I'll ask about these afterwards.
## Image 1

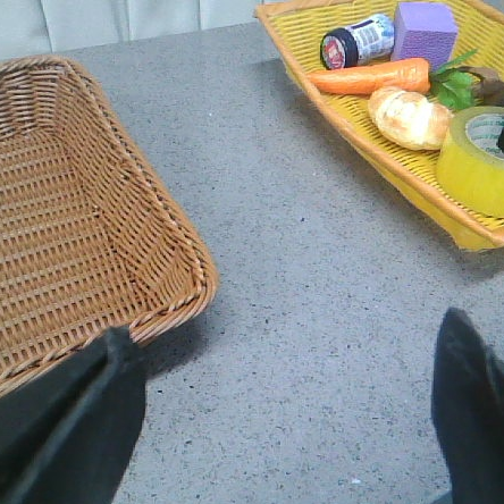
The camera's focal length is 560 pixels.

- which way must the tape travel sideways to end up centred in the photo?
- Left
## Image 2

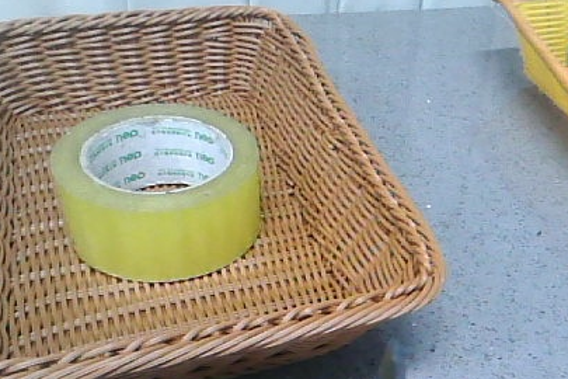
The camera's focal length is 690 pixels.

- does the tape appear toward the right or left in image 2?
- Left
